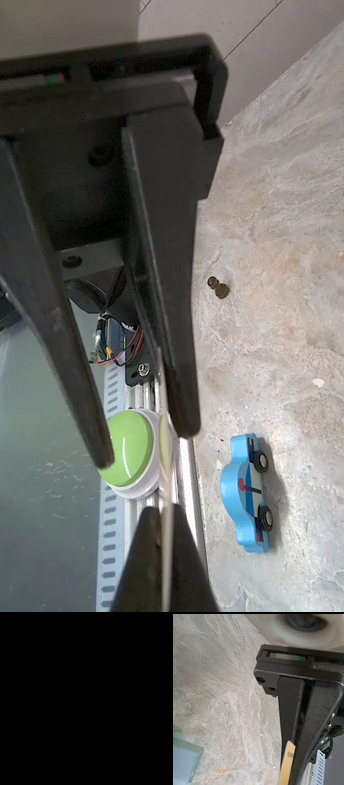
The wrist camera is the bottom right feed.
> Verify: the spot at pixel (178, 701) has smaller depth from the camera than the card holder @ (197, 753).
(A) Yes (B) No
B
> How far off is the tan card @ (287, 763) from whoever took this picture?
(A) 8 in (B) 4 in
B
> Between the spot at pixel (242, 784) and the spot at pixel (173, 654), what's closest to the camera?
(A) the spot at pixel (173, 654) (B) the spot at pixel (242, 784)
B
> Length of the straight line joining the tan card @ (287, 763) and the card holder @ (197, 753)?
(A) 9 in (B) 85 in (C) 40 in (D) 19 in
A
